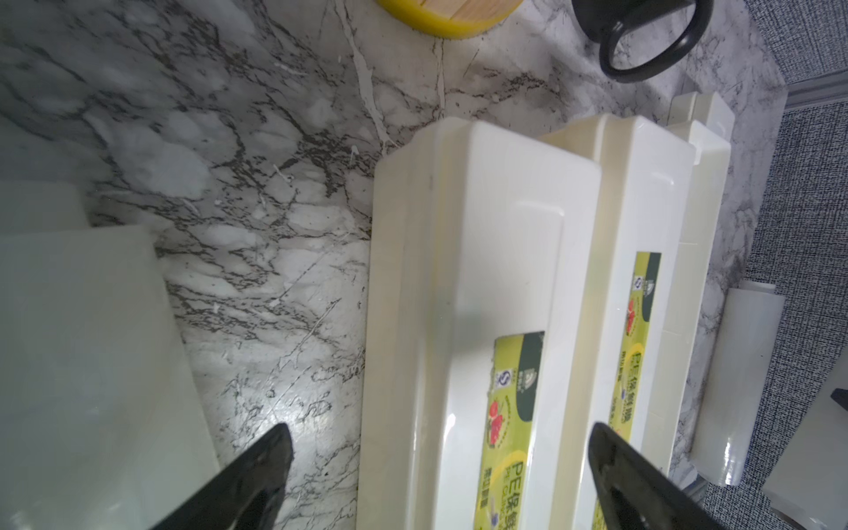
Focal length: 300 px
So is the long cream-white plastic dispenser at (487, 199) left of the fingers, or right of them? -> right
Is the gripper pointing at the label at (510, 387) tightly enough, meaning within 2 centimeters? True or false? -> False
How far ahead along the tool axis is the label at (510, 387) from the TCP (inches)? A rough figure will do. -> 1
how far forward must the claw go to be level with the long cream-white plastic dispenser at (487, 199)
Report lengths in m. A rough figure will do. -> 0.04
